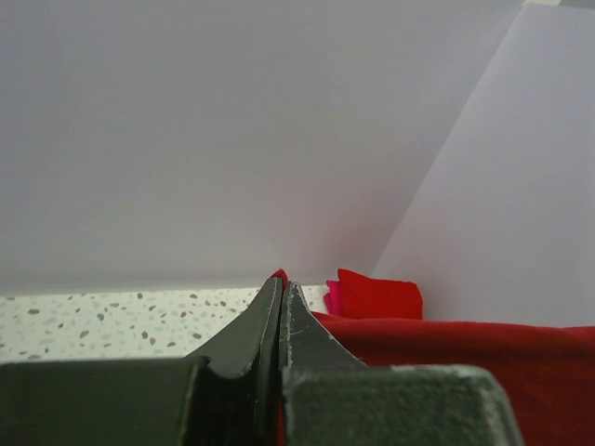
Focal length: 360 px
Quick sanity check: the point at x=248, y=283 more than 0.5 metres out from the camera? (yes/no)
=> yes
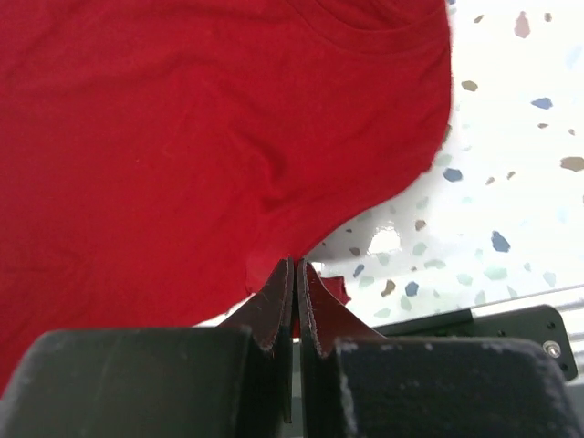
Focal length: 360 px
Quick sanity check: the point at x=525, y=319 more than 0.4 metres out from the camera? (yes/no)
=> no
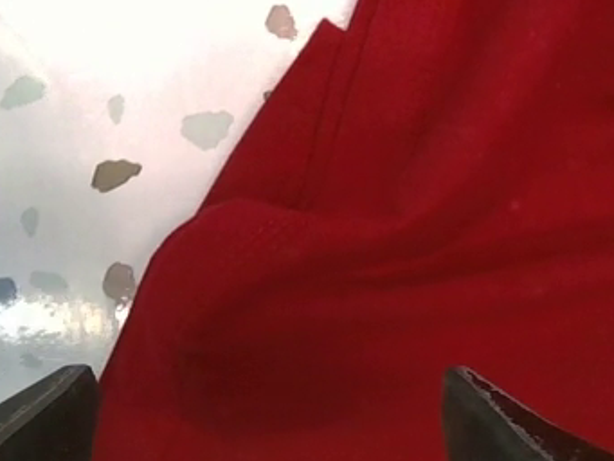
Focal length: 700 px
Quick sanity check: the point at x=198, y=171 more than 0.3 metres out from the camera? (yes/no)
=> no
